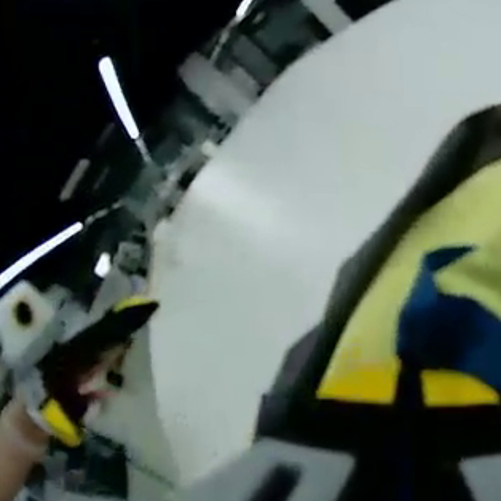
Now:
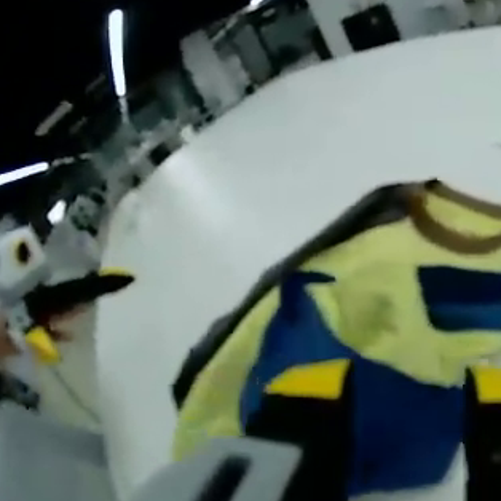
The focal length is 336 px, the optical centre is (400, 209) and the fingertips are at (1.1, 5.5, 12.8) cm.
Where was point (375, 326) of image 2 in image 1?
out of view
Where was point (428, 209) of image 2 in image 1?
out of view
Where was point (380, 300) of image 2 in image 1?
out of view
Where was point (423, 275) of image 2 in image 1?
out of view
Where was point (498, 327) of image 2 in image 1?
out of view
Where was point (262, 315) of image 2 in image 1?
[377, 330]
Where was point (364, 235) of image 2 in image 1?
[470, 183]
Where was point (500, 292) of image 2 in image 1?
out of view
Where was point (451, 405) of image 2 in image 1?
out of view
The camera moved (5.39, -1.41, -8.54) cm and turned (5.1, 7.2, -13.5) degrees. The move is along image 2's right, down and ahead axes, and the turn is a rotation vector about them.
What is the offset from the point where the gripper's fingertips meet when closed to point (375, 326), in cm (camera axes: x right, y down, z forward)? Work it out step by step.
Match in image 1: out of view, so can't triangulate
Depth by eye ~ 16.6 cm
Right of the camera ~ -1.3 cm
Down from the camera ~ 6.1 cm
From the fingertips = (right, down, depth) - fingertips = (-1.3, 6.1, 16.6) - (1.1, 5.5, 12.8) = (-2.4, 0.6, 3.8) cm
Is that point where the fingertips would close? no
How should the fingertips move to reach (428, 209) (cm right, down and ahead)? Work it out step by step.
Match in image 1: out of view, so can't triangulate
Depth by eye ~ 30.1 cm
Right of the camera = (x - centre x) * depth / focal length = (428 - 400) * 30.1 / 336 = 2.5 cm
Down from the camera = (y - centre y) * depth / focal length = (209 - 209) * 30.1 / 336 = 0.0 cm
From the fingertips = (right, down, depth) - fingertips = (2.5, 0.0, 30.1) - (1.1, 5.5, 12.8) = (1.4, -5.5, 17.3) cm
Is that point where the fingertips would close? no
